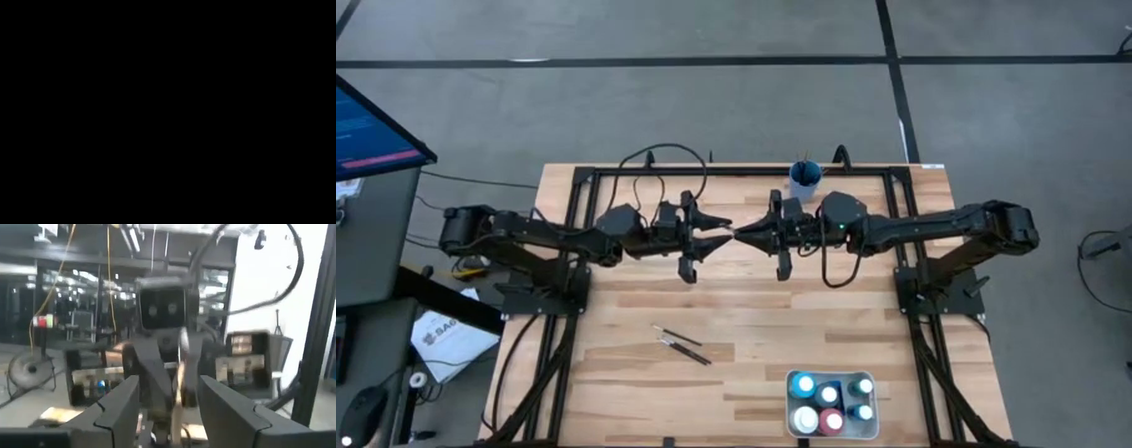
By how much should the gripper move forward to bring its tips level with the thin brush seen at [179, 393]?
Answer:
Depth-wise, along the approach, the thin brush seen at [179, 393] lies in front of the fingers by 0.5 in.
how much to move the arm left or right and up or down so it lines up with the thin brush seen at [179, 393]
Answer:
To point right at the thin brush seen at [179, 393], I need to shift 0.2 in right and 0.5 in down.
